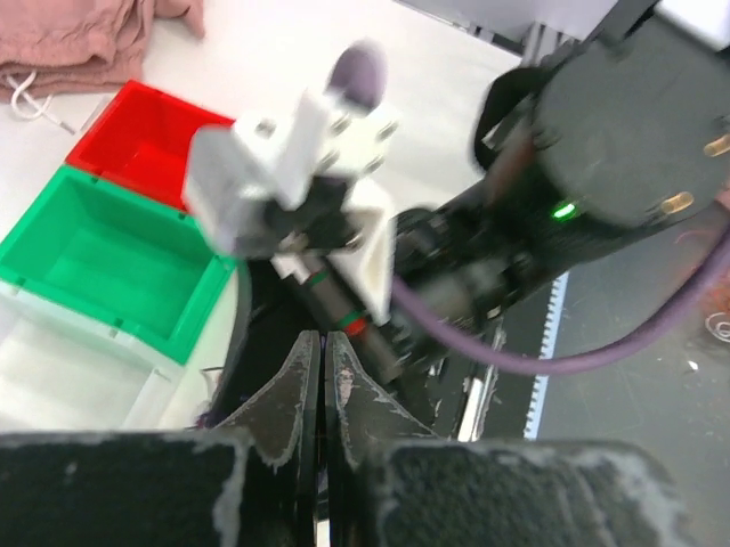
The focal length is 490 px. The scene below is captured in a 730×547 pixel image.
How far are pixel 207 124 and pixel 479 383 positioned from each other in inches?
15.58

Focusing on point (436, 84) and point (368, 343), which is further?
point (436, 84)

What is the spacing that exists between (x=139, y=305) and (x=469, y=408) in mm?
352

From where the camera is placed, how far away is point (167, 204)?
0.443m

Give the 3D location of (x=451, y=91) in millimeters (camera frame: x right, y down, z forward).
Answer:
(119, -253, 696)

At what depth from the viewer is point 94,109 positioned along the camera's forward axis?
0.552m

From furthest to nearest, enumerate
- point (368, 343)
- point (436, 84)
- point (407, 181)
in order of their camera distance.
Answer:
point (436, 84)
point (407, 181)
point (368, 343)

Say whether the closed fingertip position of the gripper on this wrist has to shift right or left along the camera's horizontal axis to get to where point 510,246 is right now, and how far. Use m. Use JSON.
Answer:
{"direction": "right", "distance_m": 0.068}

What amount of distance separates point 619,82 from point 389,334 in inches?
4.00

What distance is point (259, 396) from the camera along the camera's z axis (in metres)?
0.093

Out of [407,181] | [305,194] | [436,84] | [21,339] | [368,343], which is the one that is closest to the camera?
[305,194]

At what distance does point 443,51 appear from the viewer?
72.4 centimetres

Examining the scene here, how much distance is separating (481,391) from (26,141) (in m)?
0.568

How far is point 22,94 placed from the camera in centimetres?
52.5

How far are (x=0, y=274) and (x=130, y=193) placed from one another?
4.97 inches

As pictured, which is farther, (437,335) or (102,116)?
(102,116)

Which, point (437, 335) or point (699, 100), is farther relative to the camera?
point (437, 335)

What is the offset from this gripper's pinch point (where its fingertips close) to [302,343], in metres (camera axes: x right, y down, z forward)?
(-0.003, -0.001, -0.022)

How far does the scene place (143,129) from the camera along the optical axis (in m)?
0.529

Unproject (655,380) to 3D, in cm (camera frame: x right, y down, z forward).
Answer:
(33.0, 12.2, 58.3)

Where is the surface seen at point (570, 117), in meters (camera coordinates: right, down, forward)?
(0.057, -0.043, 0.140)

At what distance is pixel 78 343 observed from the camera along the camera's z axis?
450mm

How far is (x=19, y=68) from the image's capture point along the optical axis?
51.2 centimetres

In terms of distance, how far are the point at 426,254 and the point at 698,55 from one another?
104 millimetres

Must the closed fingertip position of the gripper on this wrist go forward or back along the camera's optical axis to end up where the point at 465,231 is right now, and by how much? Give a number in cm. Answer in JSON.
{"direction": "forward", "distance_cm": 5.8}

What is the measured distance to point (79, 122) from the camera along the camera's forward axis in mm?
542

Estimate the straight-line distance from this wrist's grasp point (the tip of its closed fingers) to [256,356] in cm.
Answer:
9.3
